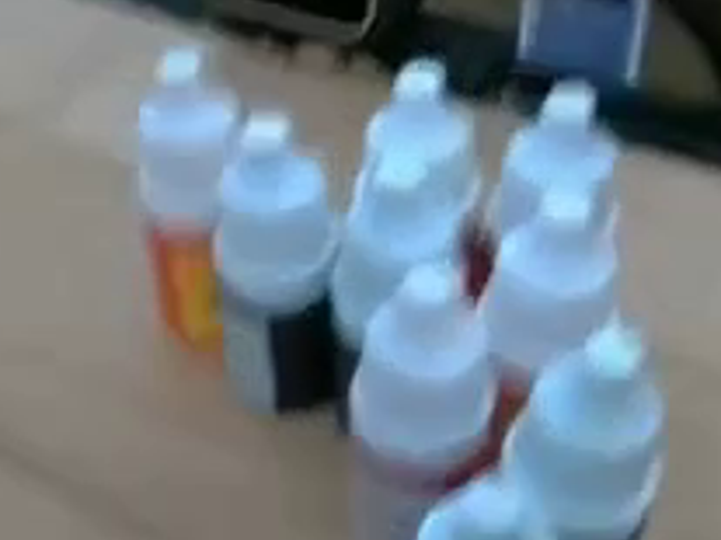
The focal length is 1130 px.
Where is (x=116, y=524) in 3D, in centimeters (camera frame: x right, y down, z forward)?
(-3.6, 3.8, 16.2)

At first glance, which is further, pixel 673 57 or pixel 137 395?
pixel 673 57

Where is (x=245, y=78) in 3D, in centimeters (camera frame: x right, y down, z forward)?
(-2.4, -3.9, 23.9)

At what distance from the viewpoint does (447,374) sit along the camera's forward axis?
13.1 cm

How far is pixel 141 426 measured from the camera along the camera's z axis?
0.175 meters

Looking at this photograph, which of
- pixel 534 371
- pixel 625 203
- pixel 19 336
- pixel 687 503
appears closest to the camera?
pixel 534 371

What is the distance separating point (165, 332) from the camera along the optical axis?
0.621ft

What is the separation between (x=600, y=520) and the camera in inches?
4.98

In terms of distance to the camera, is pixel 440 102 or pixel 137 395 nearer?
pixel 440 102

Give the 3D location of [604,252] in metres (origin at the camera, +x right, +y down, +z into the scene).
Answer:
(0.029, -0.002, 0.142)

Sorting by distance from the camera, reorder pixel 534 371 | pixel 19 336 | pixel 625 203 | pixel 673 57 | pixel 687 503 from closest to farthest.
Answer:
pixel 534 371 → pixel 687 503 → pixel 19 336 → pixel 625 203 → pixel 673 57

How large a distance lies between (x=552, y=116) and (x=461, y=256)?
0.021m

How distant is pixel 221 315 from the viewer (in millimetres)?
171

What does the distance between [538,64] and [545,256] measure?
10.6cm

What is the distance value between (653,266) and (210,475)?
8.3 cm

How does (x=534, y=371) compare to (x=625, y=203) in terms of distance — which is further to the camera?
(x=625, y=203)

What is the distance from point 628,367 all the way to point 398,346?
2.6 centimetres

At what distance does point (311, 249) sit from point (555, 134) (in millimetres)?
35

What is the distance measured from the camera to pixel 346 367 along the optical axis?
16.2cm

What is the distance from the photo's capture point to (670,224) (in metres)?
0.206

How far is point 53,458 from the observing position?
17.1 cm

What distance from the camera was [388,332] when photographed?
13.3cm

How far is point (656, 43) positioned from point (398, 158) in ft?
0.331
